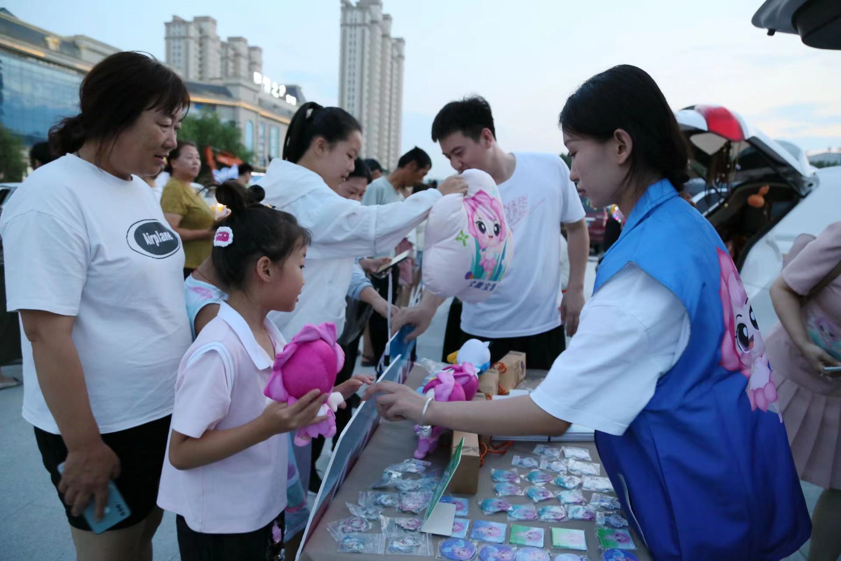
Input: How much does the pink plush toy at (309, 375) measure along its longest side?
Output: Around 0.21 m.
Input: what's the real distance the smartphone in hand at (110, 509) to the woman in white jacket at (333, 213)
Output: Around 0.86 m.
Input: I want to know how far the man in white t-shirt at (534, 243) is from the pink plush toy at (309, 375).
Output: Around 1.32 m.
Input: How long do you think the white t-shirt at (221, 408) is?
Output: Around 0.44 m.
